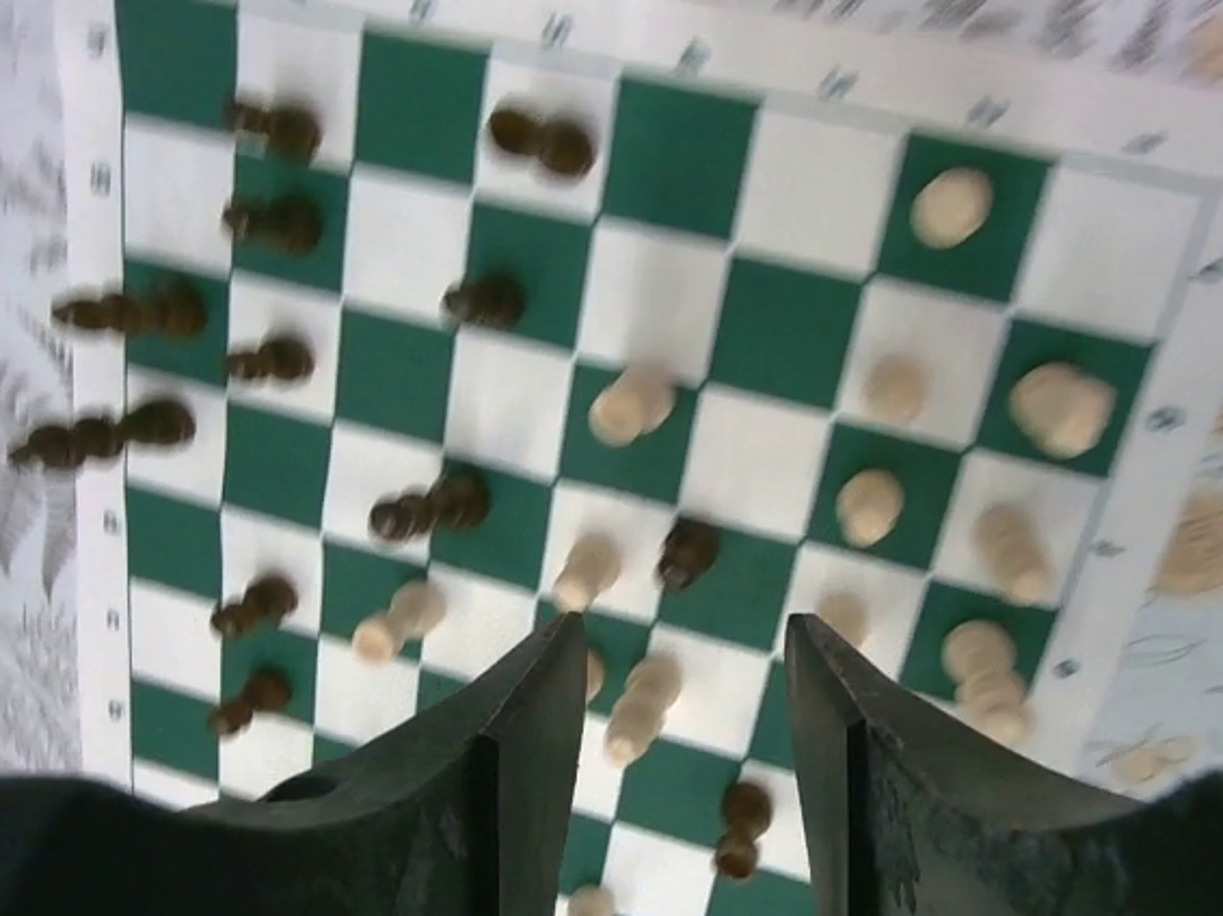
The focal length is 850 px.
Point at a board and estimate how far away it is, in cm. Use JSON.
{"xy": [735, 249], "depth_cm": 22.4}
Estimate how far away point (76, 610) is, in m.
0.301
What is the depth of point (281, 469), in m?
0.268
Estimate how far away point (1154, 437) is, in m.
0.218
